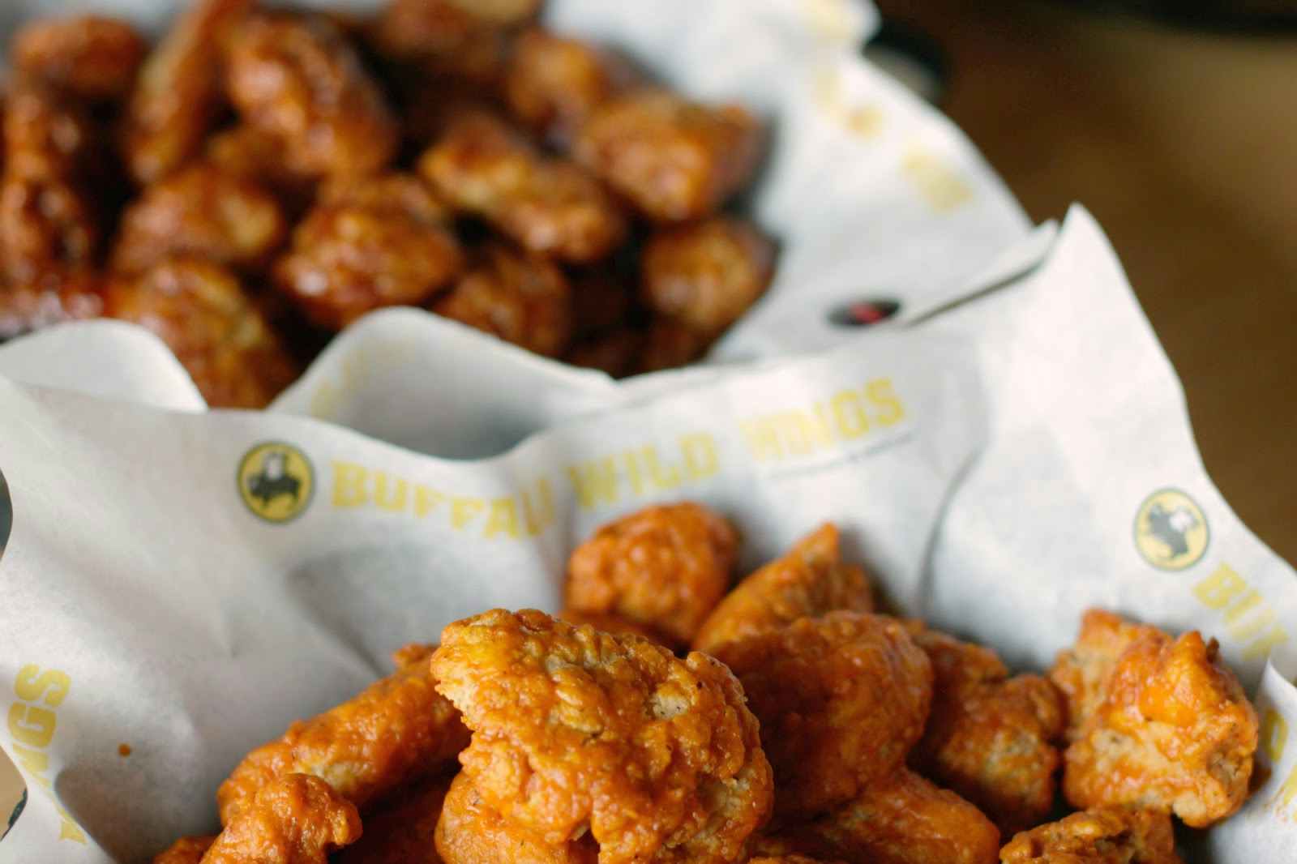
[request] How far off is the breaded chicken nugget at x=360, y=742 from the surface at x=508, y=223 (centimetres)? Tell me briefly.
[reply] 19.5 cm or so.
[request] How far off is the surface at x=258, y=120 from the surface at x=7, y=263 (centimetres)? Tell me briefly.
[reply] 7.6 cm or so.
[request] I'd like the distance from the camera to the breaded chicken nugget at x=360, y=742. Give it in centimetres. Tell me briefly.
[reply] About 34.9 cm from the camera.
